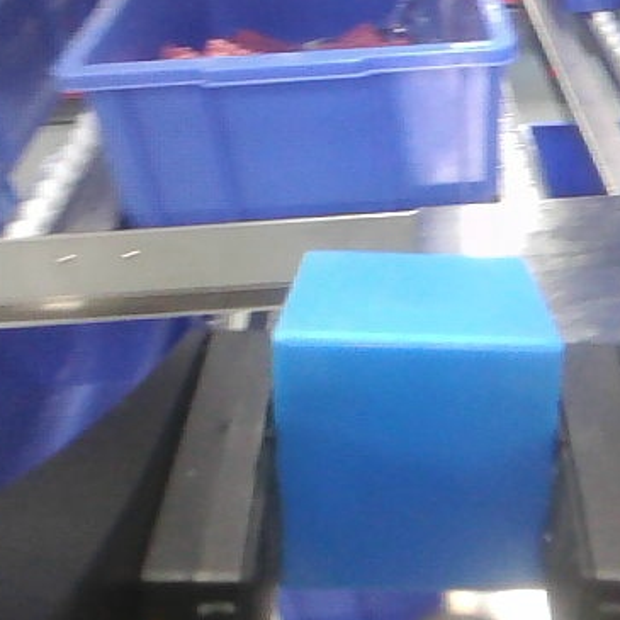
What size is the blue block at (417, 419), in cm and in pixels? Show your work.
Physical span ≈ 4.6 cm
Endpoints: (414, 588), (420, 255)
Span in pixels = sqrt((420 - 414)^2 + (588 - 255)^2) = 333 px
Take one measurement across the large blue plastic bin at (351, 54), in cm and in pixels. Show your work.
Physical span ≈ 33.1 cm
Endpoints: (60, 74), (513, 43)
Span in pixels = sqrt((513 - 60)^2 + (74 - 43)^2) = 454 px
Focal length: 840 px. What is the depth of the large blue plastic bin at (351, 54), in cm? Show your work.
Distance from the camera = focal length * physical span / span in pixels = 840 * 33.1 / 454 = 61.2 cm
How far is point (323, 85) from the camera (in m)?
0.631
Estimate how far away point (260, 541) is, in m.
0.087
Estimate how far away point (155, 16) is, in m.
0.828
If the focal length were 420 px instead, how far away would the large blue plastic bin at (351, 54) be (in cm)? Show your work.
Distance from the camera = focal length * physical span / span in pixels = 420 * 33.1 / 454 = 30.6 cm
